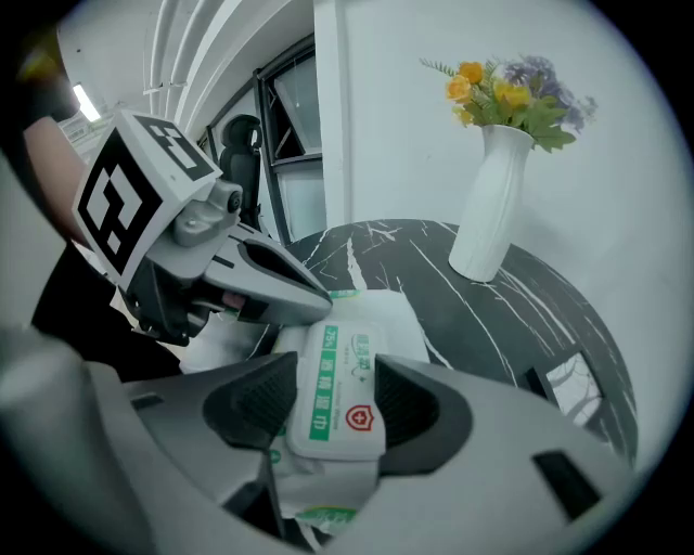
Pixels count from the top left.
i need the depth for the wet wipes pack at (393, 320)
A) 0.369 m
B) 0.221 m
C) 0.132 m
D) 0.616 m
C)
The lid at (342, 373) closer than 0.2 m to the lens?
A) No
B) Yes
B)
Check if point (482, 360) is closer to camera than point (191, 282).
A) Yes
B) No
B)
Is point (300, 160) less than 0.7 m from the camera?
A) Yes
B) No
B)
